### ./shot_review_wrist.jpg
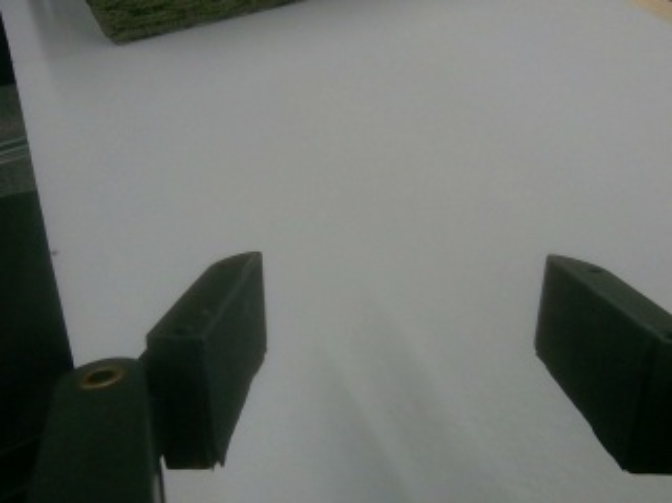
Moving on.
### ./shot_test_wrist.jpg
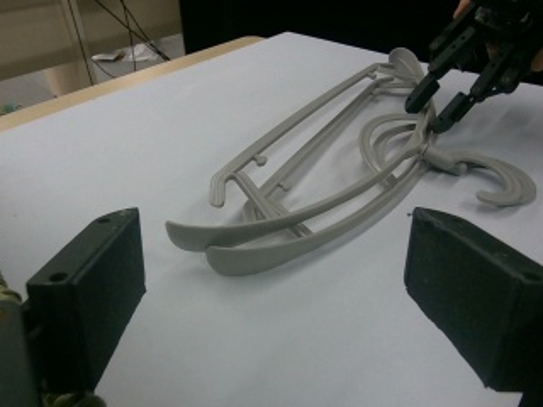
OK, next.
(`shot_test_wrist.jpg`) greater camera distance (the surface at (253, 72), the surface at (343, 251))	surface at (253, 72)
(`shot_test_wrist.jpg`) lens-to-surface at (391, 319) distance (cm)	22.7
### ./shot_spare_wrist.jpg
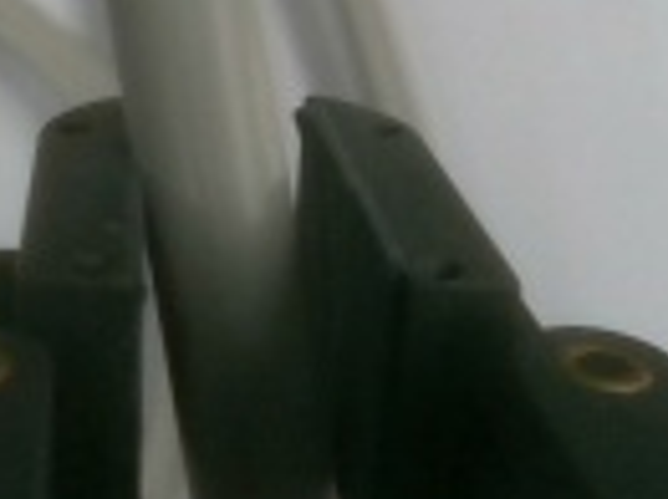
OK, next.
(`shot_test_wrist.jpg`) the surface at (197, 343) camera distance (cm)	20.9
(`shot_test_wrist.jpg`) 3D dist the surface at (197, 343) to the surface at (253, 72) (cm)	43.2
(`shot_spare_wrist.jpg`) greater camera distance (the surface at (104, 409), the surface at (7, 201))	surface at (7, 201)
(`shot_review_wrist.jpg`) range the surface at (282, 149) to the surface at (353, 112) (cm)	5.9
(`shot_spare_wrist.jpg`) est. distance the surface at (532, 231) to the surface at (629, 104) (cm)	4.3
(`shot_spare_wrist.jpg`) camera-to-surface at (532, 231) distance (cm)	24.0
